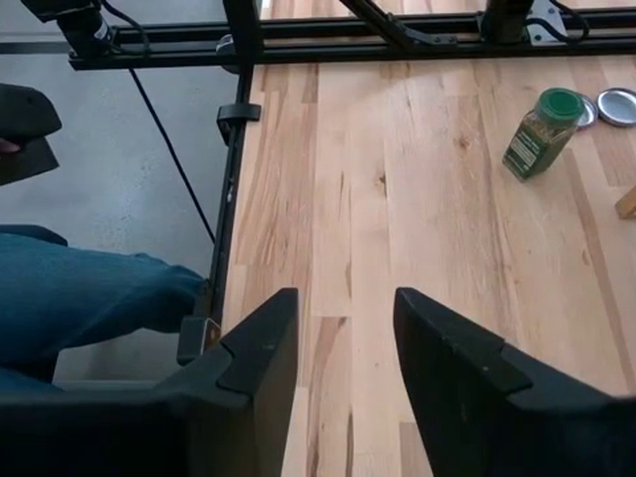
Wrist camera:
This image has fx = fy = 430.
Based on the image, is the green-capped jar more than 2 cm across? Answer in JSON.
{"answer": true}
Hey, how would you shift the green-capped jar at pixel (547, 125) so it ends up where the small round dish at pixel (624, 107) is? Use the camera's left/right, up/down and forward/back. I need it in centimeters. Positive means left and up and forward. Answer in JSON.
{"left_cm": -16.2, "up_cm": 5.2, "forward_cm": 11.0}
